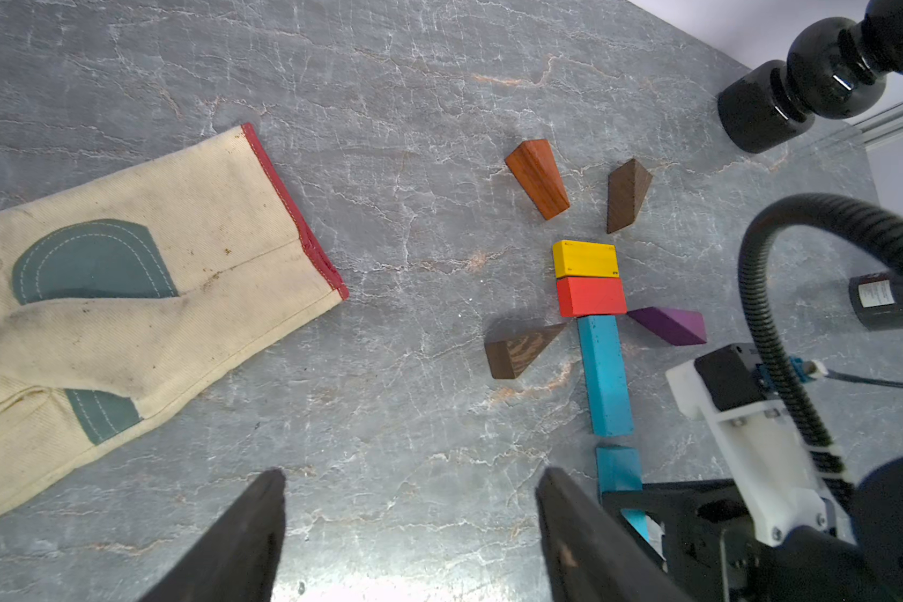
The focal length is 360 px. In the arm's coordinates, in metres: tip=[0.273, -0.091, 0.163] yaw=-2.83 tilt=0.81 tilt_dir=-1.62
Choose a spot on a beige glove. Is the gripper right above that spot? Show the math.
Beige glove: pixel (23, 384)
Spot straight below the gripper: (324, 432)
Gap right in the picture ~ -0.152 m
Gap up in the picture ~ 0.027 m
Picture right, in the arm's axes = (cos(yaw), sin(yaw)) = (cos(-2.83), sin(-2.83)) = (-0.952, -0.307)
Picture up, in the arm's axes = (-sin(yaw), cos(yaw)) = (0.307, -0.952)
Move = gap right * picture right + gap up * picture up = -0.152 * (-0.952, -0.307) + 0.027 * (0.307, -0.952) = (0.153, 0.021) m
Goal = tip + move = (0.273, -0.091) + (0.153, 0.021) = (0.426, -0.070) m
Length of the move = sqrt(0.153**2 + 0.021**2) = 0.154 m
Lined up (within 0.02 m)? 0.154 >= 0.02, so no
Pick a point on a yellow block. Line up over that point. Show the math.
Yellow block: pixel (580, 258)
Spot straight below the gripper: (324, 432)
Gap right in the picture ~ 0.209 m
Gap up in the picture ~ 0.127 m
Picture right, in the arm's axes = (cos(yaw), sin(yaw)) = (cos(-2.83), sin(-2.83)) = (-0.952, -0.307)
Picture up, in the arm's axes = (-sin(yaw), cos(yaw)) = (0.307, -0.952)
Move = gap right * picture right + gap up * picture up = 0.209 * (-0.952, -0.307) + 0.127 * (0.307, -0.952) = (-0.160, -0.185) m
Goal = tip + move = (0.273, -0.091) + (-0.160, -0.185) = (0.113, -0.276) m
Length of the move = sqrt((-0.160)**2 + (-0.185)**2) = 0.245 m
Lined up before the move (within 0.02 m)? 0.245 >= 0.02, so no
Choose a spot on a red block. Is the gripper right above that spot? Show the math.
Red block: pixel (588, 296)
Spot straight below the gripper: (324, 432)
Gap right in the picture ~ 0.212 m
Gap up in the picture ~ 0.095 m
Picture right, in the arm's axes = (cos(yaw), sin(yaw)) = (cos(-2.83), sin(-2.83)) = (-0.952, -0.307)
Picture up, in the arm's axes = (-sin(yaw), cos(yaw)) = (0.307, -0.952)
Move = gap right * picture right + gap up * picture up = 0.212 * (-0.952, -0.307) + 0.095 * (0.307, -0.952) = (-0.173, -0.156) m
Goal = tip + move = (0.273, -0.091) + (-0.173, -0.156) = (0.100, -0.247) m
Length of the move = sqrt((-0.173)**2 + (-0.156)**2) = 0.233 m
Lined up (within 0.02 m)? 0.233 >= 0.02, so no
